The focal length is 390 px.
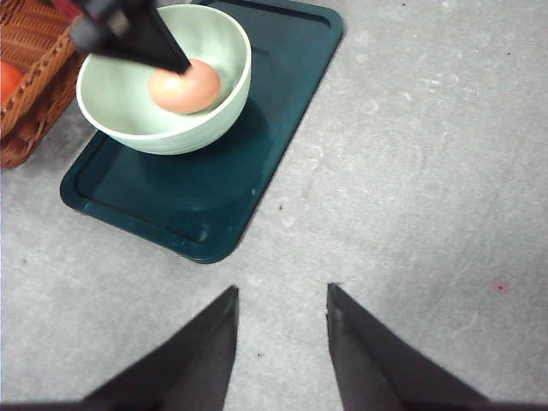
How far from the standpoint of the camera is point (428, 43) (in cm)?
35.1

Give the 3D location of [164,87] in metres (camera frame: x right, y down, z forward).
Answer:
(-0.094, -0.094, 0.313)

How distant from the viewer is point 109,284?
0.289 meters

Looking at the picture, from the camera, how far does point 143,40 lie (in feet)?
0.832

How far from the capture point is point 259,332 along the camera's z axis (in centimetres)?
26.1

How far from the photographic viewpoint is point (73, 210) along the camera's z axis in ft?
1.049

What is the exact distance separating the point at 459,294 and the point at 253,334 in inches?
5.47

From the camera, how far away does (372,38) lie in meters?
0.361

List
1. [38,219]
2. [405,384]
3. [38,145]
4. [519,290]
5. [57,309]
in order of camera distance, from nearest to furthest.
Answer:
[405,384] < [519,290] < [57,309] < [38,219] < [38,145]

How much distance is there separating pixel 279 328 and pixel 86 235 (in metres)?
0.172

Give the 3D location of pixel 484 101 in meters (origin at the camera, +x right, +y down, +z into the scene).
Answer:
(0.165, -0.084, 0.318)

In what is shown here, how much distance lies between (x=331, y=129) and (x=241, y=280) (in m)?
0.144

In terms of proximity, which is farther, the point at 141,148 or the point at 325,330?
the point at 141,148

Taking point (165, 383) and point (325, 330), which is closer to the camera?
point (165, 383)

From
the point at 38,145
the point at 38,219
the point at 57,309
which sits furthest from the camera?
the point at 38,145

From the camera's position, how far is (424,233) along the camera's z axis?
277 mm

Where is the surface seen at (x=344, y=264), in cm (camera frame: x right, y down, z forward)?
(4.5, 4.2, 27.4)

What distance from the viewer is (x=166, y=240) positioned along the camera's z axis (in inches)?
11.37

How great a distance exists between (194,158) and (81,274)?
12.4 centimetres

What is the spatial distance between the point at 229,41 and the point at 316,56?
8.3 centimetres

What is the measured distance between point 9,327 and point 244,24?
0.331 metres

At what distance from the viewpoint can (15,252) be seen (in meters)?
0.310

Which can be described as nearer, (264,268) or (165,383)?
(165,383)
